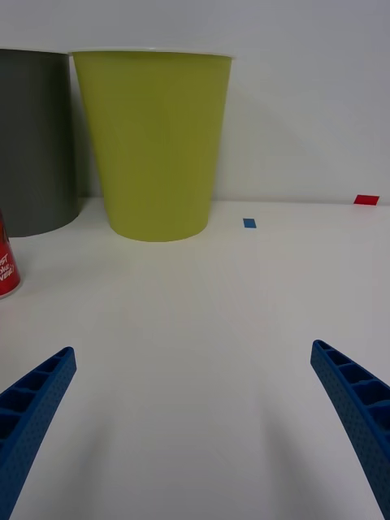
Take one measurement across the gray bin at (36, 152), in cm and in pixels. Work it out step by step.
Real size ≈ 22.7 cm
Edge pixels: (38, 52), (38, 233)
Size in pixels = 233 − 52 = 181 px
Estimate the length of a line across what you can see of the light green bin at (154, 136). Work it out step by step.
Real size ≈ 22.6 cm
Edge pixels: (147, 240), (152, 51)
Size in pixels = √((152 − 147)² + (240 − 51)²) = 189 px
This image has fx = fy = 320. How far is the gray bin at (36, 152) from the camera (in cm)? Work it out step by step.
Distance = focal length × real size ÷ size in pixels = 320 × 22.7 ÷ 181 = 40.1 cm
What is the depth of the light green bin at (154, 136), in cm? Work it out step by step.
Distance = focal length × real size ÷ size in pixels = 320 × 22.6 ÷ 189 = 38.3 cm
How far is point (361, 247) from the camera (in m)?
0.459
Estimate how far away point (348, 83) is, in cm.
51.1
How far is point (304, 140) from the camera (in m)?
0.558
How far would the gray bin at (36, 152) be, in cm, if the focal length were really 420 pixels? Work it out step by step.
Distance = focal length × real size ÷ size in pixels = 420 × 22.7 ÷ 181 = 52.7 cm
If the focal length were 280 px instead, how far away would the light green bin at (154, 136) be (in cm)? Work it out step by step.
Distance = focal length × real size ÷ size in pixels = 280 × 22.6 ÷ 189 = 33.5 cm
